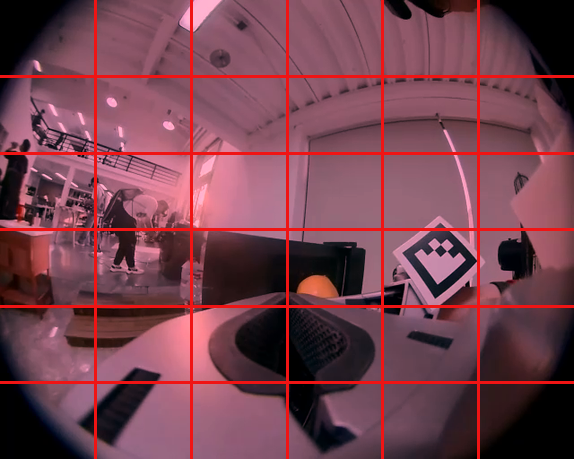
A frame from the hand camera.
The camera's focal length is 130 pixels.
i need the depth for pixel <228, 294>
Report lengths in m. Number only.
0.247
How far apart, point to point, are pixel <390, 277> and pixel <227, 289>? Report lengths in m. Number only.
1.466
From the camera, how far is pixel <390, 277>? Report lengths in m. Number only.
1.094
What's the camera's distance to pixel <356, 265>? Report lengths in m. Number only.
0.370
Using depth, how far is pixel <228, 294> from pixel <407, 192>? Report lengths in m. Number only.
1.719
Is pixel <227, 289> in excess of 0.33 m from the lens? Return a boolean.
false
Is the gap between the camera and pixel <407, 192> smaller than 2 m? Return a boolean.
true
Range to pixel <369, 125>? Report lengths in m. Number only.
1.443
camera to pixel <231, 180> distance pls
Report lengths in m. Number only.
2.477
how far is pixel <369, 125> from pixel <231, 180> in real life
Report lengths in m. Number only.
2.478
